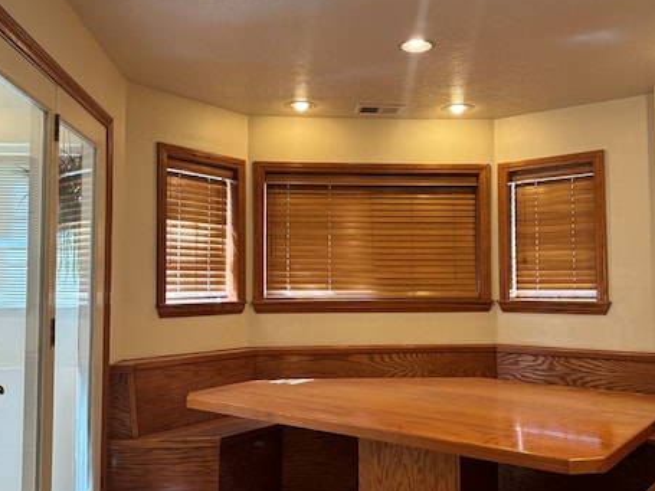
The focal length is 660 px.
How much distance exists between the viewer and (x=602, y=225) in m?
3.82

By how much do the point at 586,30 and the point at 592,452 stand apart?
1766 mm

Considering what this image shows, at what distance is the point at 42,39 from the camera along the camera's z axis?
2.32m

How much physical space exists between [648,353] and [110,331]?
2.87 meters

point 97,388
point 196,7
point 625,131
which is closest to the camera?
point 196,7

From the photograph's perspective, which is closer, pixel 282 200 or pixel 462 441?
pixel 462 441

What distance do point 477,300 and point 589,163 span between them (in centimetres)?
108

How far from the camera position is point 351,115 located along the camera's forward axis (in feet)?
13.7

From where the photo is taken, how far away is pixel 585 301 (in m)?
3.86

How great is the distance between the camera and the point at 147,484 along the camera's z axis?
130 inches

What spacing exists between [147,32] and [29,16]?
67cm

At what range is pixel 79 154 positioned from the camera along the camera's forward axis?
2.83 meters

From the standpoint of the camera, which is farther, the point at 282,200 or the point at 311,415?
the point at 282,200

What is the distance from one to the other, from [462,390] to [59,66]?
220 centimetres

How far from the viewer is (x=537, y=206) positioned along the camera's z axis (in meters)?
4.11

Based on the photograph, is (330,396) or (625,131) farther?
(625,131)

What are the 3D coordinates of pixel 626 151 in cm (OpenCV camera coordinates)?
(172, -54, 376)

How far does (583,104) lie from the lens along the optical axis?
3897mm

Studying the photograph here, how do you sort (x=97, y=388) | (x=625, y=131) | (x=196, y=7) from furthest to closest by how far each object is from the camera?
(x=625, y=131), (x=97, y=388), (x=196, y=7)

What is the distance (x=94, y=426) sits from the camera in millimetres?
3087

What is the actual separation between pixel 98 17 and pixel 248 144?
159cm

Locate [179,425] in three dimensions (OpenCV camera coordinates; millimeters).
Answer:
(-800, 972, 3567)

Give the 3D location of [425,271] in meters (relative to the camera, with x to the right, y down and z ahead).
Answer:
(0.63, 0.17, 4.26)
